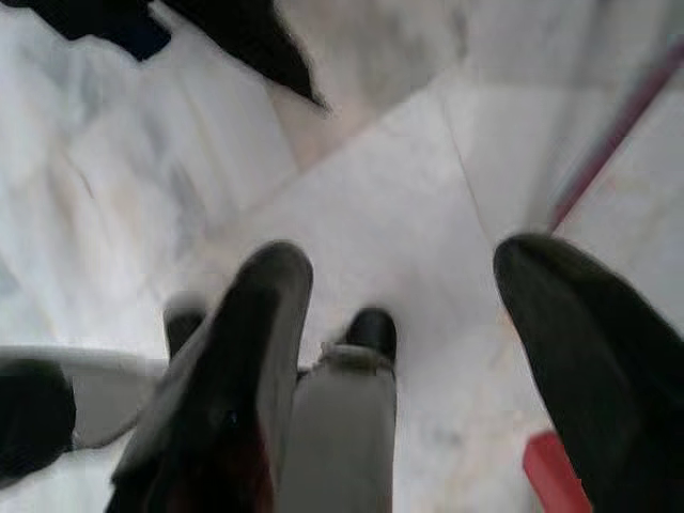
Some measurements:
What is the depth value of the surface at <386, 289>, in cm? Just the number.
61.8

please estimate depth for the surface at <146, 274>
(Unit: cm) Just the number.
67.2

I'm wondering how far the surface at <309, 218> is from the surface at <457, 388>. (Unit: cm) Just the number.
32.3

The surface at <122, 275> is how far from the camera, in cm? Just the number.
67.9

How much distance separates the camera from the surface at <472, 470>, in cm? Just the number.
60.0

how far away is the surface at <265, 215> from the camera in this shot
(Unit: cm) Just the number.
64.5

